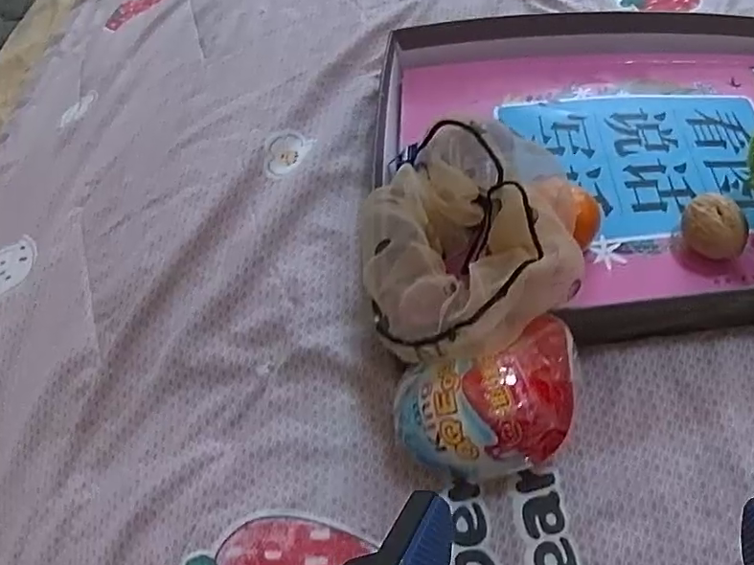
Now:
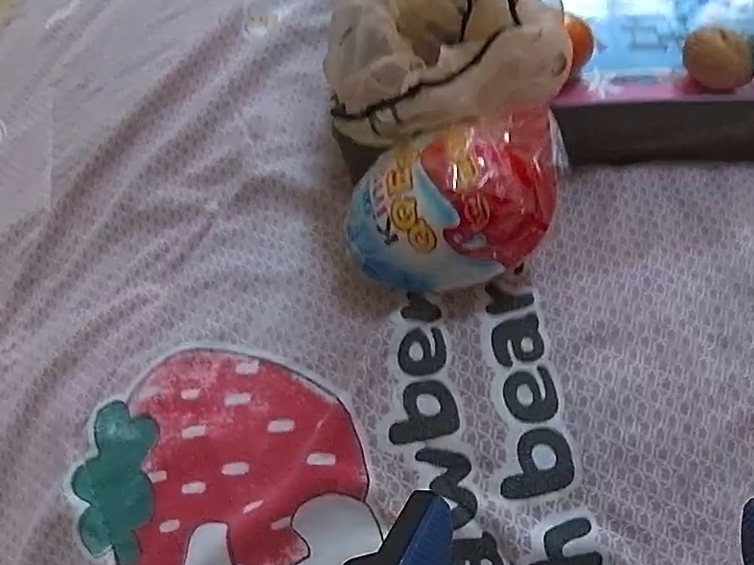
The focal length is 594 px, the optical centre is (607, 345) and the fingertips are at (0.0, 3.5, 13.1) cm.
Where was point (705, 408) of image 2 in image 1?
out of view
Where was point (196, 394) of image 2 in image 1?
[278, 555]
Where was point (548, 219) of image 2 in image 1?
[567, 426]
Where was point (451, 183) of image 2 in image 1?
[490, 412]
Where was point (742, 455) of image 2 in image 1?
out of view
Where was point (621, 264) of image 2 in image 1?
[625, 445]
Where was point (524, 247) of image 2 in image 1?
[548, 450]
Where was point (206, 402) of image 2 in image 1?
[288, 563]
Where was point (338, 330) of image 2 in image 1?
[394, 503]
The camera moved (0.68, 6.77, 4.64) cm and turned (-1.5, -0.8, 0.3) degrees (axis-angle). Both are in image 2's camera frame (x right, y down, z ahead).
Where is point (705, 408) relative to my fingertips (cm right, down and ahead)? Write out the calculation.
In image 1: out of view, so can't triangulate
Depth by eye ≈ 19.8 cm
Right of the camera = (x - centre x) * depth / focal length = (705 - 607) * 19.8 / 594 = 3.3 cm
Down from the camera = (y - centre y) * depth / focal length = (408 - 345) * 19.8 / 594 = 2.1 cm
From the fingertips = (right, down, depth) - fingertips = (3.3, 2.1, 19.8) - (0.0, 3.5, 13.1) = (3.3, -1.4, 6.7) cm
Between the fingers? no
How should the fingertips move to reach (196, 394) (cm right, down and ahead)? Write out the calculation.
In image 1: (278, 555)
Lens distortion: too large to triangulate
Depth by eye ≈ 17.2 cm
Right of the camera ≈ -14.5 cm
Down from the camera ≈ 1.7 cm
From the fingertips = (right, down, depth) - fingertips = (-14.5, 1.7, 17.2) - (0.0, 3.5, 13.1) = (-14.5, -1.8, 4.1) cm
Between the fingers? no
